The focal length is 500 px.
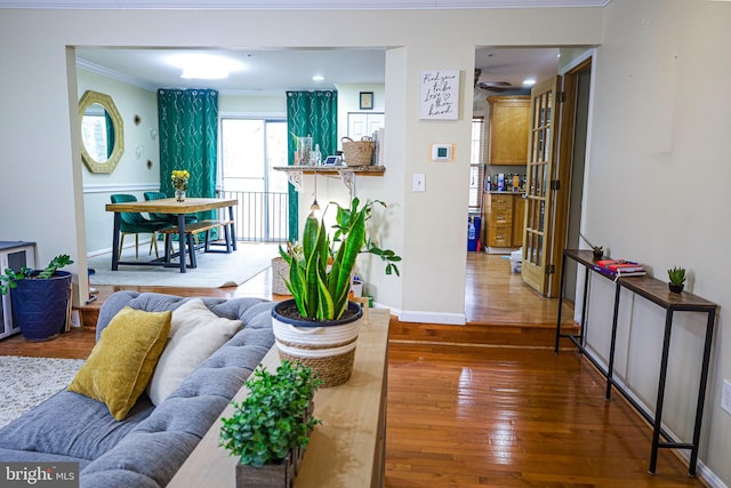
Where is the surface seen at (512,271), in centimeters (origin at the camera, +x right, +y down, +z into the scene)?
(174, 33, 599)

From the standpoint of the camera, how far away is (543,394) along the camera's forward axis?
3.00m

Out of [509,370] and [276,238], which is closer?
[509,370]

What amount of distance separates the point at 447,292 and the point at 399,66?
5.68 ft

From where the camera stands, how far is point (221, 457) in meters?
0.97

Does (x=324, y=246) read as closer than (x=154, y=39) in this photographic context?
Yes

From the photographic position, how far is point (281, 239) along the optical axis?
8438mm

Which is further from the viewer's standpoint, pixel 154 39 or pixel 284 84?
pixel 284 84

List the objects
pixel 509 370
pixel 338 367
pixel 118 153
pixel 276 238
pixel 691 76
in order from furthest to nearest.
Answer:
1. pixel 276 238
2. pixel 118 153
3. pixel 509 370
4. pixel 691 76
5. pixel 338 367

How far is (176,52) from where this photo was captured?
17.4ft

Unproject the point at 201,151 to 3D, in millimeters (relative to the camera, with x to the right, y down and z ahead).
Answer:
(-2547, -1438, 7828)

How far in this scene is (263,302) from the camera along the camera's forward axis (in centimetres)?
217

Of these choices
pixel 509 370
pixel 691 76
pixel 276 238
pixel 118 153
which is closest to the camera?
pixel 691 76

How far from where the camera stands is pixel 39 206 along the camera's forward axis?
13.0 feet

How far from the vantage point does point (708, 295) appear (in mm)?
2156

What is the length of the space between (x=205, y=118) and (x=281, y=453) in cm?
765

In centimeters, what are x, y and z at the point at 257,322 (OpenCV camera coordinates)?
(-41, 30, 190)

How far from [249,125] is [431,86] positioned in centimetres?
503

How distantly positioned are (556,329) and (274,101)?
19.1 ft

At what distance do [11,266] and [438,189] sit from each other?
3.28 m

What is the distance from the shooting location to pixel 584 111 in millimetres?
4453

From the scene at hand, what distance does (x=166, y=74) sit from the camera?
22.0 feet

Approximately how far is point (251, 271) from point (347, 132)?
2.77 metres
